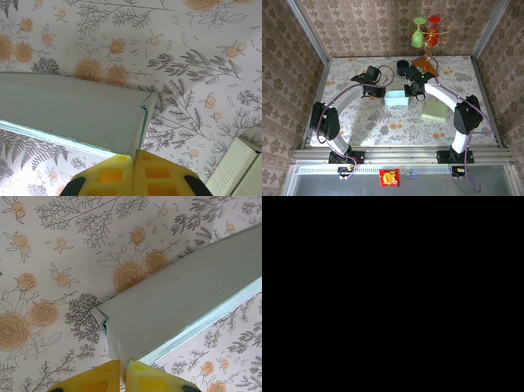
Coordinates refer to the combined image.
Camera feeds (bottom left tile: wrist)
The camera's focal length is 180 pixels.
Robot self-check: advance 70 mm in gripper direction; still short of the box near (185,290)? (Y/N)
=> N.
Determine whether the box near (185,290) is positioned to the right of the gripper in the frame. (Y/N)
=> Y.
